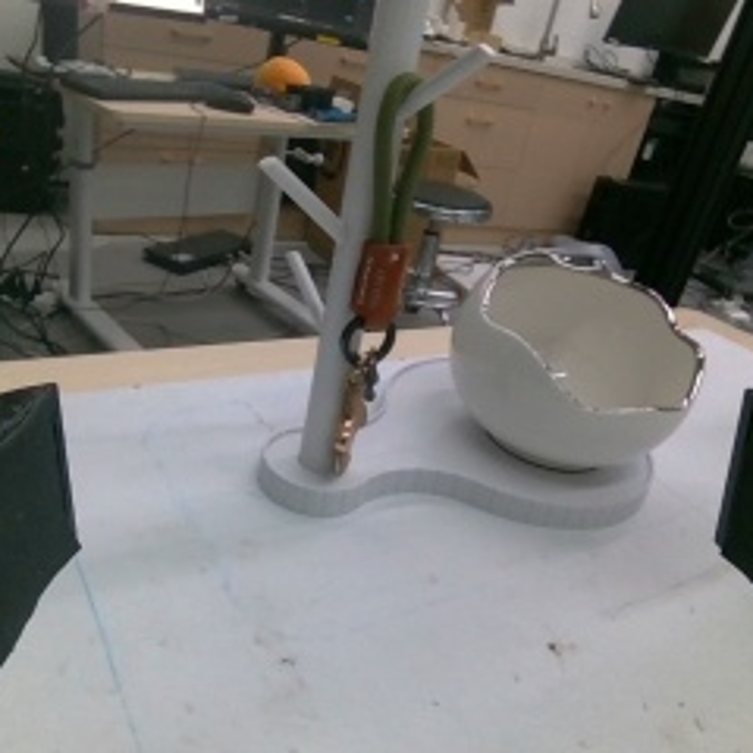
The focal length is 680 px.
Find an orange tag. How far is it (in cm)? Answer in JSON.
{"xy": [384, 268], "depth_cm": 28.5}
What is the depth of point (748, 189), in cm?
334.9
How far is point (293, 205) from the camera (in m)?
2.738
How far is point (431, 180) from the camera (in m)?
2.308
